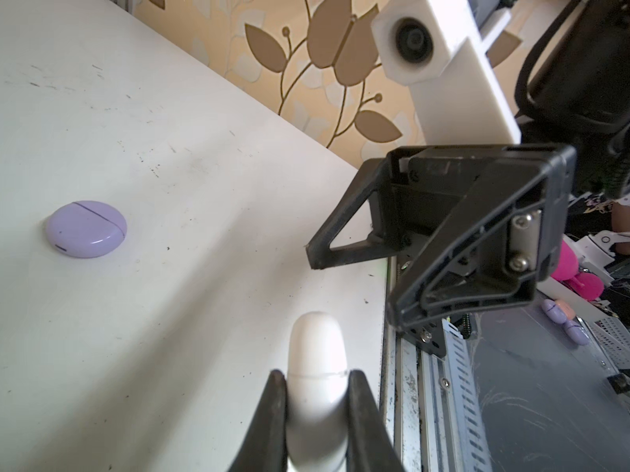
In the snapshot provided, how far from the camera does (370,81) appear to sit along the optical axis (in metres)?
0.56

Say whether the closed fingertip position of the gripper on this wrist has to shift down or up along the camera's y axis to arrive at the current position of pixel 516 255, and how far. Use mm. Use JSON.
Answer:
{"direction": "up", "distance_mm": 43}

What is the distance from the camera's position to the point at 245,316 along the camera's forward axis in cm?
24.7

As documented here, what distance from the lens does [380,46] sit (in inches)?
5.16

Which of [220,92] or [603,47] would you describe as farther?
[220,92]

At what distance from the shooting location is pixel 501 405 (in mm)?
324

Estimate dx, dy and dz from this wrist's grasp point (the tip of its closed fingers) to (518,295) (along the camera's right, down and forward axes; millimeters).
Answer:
(96, -24, 29)

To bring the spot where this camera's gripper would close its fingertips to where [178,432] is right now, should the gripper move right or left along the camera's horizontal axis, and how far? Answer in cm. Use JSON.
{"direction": "left", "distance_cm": 9.0}

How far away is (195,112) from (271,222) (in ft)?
0.76

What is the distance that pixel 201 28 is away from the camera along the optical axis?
59.2 cm

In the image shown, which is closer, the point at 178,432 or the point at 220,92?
the point at 178,432

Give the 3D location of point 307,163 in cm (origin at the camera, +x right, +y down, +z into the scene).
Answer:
(-1.3, -12.8, 49.5)

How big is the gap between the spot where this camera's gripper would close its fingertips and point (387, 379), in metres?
0.21

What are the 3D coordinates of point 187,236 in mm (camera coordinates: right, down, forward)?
(-131, 1, 273)

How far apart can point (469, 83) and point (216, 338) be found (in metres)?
0.24

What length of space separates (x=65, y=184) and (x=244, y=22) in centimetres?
50.2

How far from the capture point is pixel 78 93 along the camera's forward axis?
332 mm

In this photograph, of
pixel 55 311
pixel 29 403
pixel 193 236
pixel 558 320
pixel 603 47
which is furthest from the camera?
pixel 558 320

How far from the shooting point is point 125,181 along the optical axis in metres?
0.28

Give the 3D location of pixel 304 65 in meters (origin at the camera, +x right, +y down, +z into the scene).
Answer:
(-0.021, -0.347, 0.575)

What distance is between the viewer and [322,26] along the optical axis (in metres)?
0.53

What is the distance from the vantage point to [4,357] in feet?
0.53

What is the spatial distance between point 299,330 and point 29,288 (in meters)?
0.22

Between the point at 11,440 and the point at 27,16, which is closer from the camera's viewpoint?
the point at 11,440

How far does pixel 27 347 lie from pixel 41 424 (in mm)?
46

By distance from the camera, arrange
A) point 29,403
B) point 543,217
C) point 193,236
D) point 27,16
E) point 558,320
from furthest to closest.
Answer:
point 558,320 > point 27,16 > point 193,236 > point 29,403 > point 543,217

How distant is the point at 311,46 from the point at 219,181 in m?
0.39
